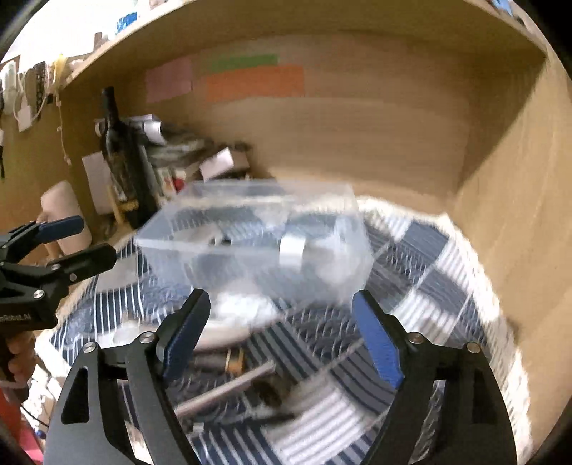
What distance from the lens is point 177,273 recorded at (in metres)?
0.242

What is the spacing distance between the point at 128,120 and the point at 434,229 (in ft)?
1.890

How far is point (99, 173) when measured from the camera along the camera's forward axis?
1.149ft

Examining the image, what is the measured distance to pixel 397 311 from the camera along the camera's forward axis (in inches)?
8.48

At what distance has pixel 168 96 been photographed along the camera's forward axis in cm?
37.9

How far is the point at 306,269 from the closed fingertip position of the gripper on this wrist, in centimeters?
7.6

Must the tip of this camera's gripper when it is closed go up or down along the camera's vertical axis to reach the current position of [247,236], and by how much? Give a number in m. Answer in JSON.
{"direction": "up", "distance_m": 0.038}

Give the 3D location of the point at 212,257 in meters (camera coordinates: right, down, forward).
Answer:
(-0.068, 0.020, 0.211)

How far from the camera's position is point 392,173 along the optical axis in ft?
1.203

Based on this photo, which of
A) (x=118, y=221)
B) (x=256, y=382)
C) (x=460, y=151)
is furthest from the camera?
(x=118, y=221)

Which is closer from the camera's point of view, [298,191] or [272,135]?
[298,191]

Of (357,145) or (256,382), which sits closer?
(256,382)

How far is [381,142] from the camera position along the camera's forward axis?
0.341 metres

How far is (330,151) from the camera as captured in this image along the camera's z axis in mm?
382

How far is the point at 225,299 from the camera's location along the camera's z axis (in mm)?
241

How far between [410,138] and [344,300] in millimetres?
308

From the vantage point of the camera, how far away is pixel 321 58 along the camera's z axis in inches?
10.98

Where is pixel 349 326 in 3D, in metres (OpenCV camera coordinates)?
(0.071, 0.092, 0.207)

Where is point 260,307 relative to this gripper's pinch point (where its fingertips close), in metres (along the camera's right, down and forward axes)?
(-0.024, 0.040, 0.103)

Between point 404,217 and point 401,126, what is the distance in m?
0.163

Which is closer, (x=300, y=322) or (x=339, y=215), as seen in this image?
(x=300, y=322)

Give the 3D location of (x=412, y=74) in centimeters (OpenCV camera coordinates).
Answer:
(22.0, -27.3, 24.5)

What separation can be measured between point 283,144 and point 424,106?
0.917 ft

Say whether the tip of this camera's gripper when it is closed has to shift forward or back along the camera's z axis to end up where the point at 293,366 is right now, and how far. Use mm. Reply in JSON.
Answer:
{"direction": "forward", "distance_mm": 47}

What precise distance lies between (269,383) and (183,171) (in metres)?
0.365

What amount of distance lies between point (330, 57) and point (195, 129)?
0.316m

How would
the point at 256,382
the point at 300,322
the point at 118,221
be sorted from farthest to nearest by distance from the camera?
the point at 118,221 > the point at 300,322 > the point at 256,382
